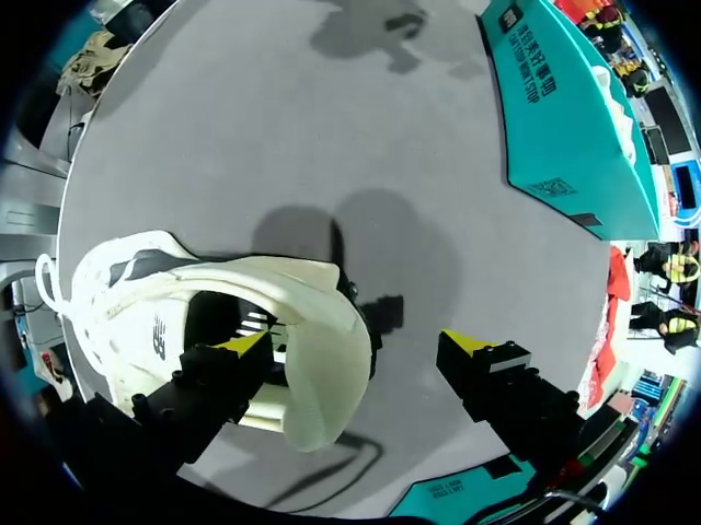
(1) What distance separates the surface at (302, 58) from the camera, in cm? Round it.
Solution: Depth: 17 cm.
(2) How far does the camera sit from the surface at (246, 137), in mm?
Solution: It's roughly 168 mm from the lens.
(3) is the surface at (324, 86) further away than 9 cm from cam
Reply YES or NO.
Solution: YES
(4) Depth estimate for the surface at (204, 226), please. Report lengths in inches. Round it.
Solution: It's about 6 in away.
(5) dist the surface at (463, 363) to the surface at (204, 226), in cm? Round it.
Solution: I get 20 cm.
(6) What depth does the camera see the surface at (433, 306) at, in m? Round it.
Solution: Approximately 0.19 m.
